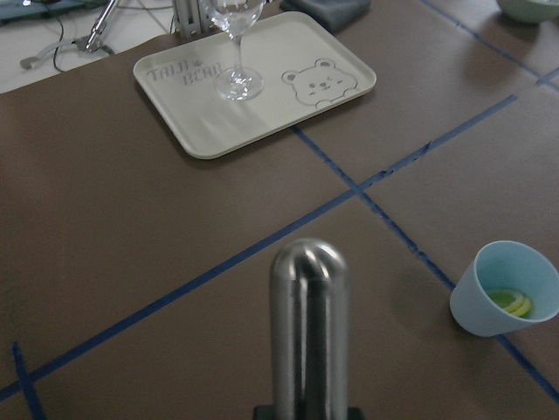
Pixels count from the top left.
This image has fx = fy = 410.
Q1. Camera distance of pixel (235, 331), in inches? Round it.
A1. 16 in

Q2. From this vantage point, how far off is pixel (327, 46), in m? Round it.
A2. 0.65 m

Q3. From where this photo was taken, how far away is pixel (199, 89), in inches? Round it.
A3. 23 in

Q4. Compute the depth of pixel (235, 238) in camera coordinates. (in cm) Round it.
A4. 46 cm

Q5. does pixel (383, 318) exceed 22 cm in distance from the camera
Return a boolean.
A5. true

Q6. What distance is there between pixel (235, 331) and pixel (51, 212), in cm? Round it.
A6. 25 cm

